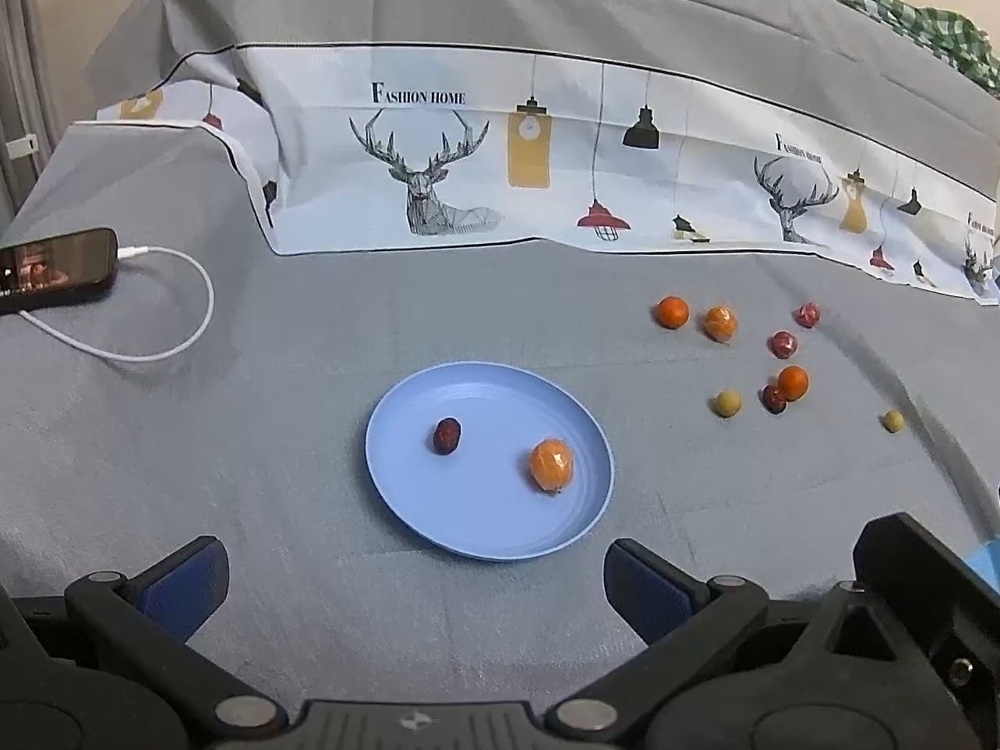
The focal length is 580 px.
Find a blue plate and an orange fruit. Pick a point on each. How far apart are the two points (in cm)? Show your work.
Blue plate: at (474, 500), depth ~ 44.0 cm
Orange fruit: at (552, 465), depth ~ 44.0 cm
Gap in the image plane ~ 6.6 cm
Depth gap = 44.0 - 44.0 = 0.0 cm
Distance = sqrt(gap in the image plane**2 + depth gap**2) = sqrt(6.6**2 + 0.0**2) = 6.6 cm
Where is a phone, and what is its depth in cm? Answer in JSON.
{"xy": [71, 267], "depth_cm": 33.4}
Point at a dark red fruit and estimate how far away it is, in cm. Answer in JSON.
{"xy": [447, 429], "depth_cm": 46.7}
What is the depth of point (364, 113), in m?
0.687
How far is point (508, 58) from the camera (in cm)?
66.8
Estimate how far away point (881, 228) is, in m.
0.784
